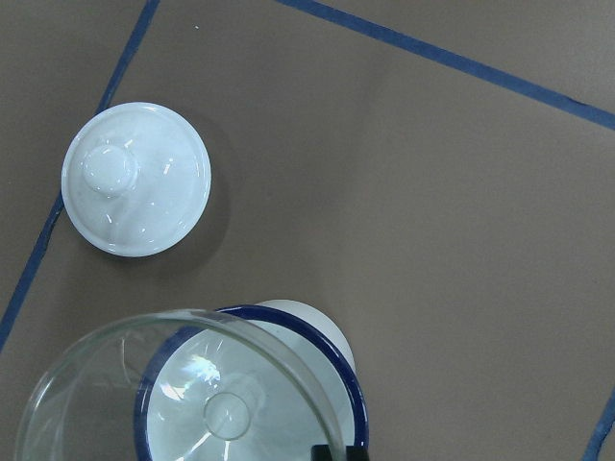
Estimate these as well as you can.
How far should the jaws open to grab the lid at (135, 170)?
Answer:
102 mm
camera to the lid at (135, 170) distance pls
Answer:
285 mm
